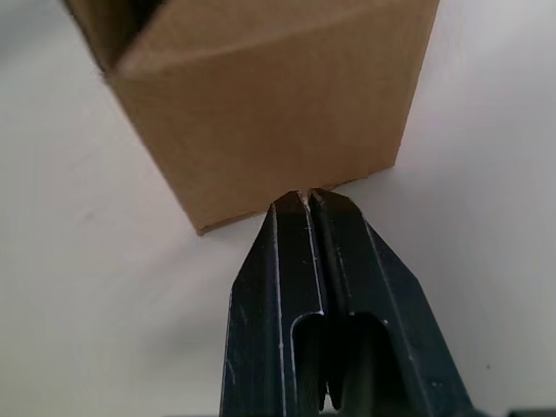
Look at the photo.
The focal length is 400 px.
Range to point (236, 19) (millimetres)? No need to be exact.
70
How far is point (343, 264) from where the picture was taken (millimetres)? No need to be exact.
66
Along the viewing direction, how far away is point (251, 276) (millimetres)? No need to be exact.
68
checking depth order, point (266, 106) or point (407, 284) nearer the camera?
point (407, 284)
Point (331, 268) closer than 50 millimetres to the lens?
Nope
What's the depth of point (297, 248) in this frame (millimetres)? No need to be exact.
70
